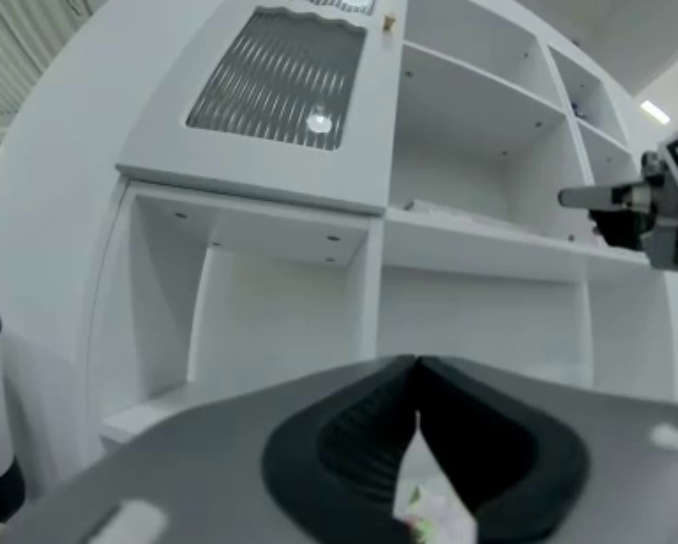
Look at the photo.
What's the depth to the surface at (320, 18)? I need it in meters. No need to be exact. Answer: Roughly 0.31 m
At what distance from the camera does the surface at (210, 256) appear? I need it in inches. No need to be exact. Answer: Roughly 20 in
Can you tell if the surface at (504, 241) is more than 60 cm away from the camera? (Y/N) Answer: N
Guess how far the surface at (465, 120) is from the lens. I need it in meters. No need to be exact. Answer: Roughly 0.47 m
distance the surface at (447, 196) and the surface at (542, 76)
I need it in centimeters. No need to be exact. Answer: Roughly 42 cm
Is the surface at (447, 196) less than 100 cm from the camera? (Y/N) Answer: Y
